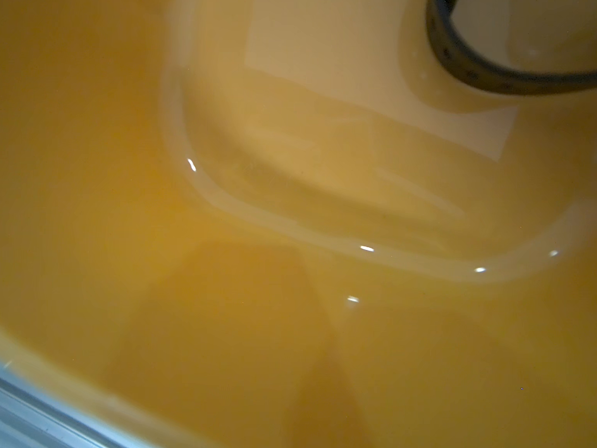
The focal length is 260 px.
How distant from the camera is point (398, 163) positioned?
76mm

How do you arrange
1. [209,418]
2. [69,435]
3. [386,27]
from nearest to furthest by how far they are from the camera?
[209,418], [386,27], [69,435]

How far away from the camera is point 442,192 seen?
0.08 metres

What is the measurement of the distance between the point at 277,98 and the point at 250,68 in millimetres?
11

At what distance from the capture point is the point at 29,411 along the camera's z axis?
14.0 cm

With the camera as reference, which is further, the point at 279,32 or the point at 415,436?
the point at 279,32

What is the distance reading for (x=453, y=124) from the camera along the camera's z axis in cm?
7.2

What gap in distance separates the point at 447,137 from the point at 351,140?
0.03 m

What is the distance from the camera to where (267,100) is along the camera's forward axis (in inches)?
3.02

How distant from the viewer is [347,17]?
0.07 metres

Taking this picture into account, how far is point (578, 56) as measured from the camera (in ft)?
0.21

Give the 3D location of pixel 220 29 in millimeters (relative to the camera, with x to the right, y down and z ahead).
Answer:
(-22, -52, 74)

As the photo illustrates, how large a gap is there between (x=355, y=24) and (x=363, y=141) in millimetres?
28

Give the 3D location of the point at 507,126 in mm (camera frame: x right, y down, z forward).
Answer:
(56, -24, 70)

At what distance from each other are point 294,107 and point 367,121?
0.070 ft

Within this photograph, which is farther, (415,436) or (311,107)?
(311,107)

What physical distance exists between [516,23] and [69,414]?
0.22 meters

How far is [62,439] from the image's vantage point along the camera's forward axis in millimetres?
139

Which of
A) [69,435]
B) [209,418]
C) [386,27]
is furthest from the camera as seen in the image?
[69,435]

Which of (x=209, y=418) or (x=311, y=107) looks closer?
(x=209, y=418)

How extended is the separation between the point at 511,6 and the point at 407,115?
0.03 m

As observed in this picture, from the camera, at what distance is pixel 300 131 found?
7.8cm

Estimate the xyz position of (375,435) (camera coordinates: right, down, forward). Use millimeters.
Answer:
(15, 37, 50)
